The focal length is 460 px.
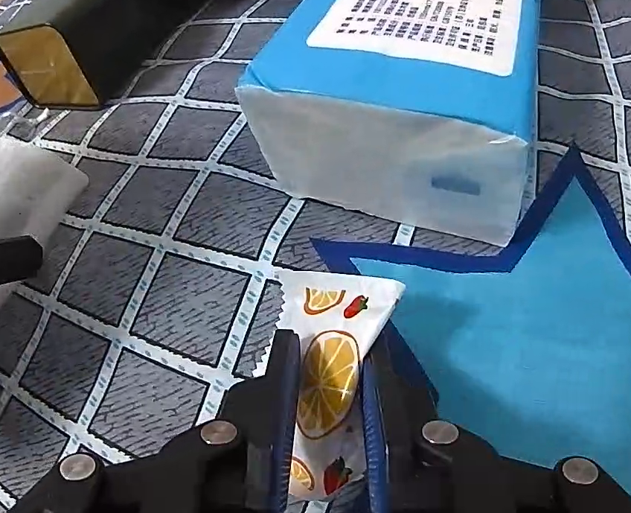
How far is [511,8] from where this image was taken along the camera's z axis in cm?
12.8

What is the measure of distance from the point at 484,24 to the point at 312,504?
15.3cm

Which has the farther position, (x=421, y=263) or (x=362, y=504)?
(x=421, y=263)

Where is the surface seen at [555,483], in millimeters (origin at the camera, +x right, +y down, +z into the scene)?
(41, 40, 64)

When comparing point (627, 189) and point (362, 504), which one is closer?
point (362, 504)

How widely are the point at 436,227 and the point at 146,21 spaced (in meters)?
0.215

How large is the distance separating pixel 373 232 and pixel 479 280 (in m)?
0.041

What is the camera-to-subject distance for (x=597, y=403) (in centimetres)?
11.0

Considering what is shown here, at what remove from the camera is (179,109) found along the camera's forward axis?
0.709 feet

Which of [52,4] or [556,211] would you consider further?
[52,4]

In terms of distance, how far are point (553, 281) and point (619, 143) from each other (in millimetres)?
79

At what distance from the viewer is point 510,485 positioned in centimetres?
6.3

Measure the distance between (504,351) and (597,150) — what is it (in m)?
0.099

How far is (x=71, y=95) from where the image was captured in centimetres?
23.3

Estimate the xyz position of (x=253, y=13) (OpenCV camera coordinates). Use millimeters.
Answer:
(-40, -152, 257)

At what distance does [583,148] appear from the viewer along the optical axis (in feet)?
0.530

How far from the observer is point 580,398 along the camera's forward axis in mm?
113

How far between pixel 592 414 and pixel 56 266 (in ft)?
0.678

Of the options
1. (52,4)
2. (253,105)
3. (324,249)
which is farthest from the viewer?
(52,4)

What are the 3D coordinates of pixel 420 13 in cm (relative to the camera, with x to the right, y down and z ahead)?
(3.4, -7.9, 13.2)

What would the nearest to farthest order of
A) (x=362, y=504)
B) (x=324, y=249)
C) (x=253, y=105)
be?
(x=362, y=504) < (x=253, y=105) < (x=324, y=249)

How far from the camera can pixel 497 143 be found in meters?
0.110

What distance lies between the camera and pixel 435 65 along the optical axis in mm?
118
